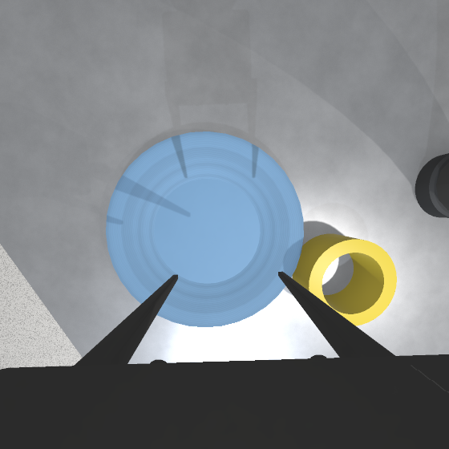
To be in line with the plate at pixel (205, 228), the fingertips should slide 2.8 cm to the left.
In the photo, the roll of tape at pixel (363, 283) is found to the right of the gripper.
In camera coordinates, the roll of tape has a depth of 24.0 cm.
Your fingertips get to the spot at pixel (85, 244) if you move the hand 19.4 cm to the left, 0.3 cm up and 10.4 cm forward.
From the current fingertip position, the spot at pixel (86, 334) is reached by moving 20.1 cm to the left, 12.8 cm down and 10.3 cm forward.
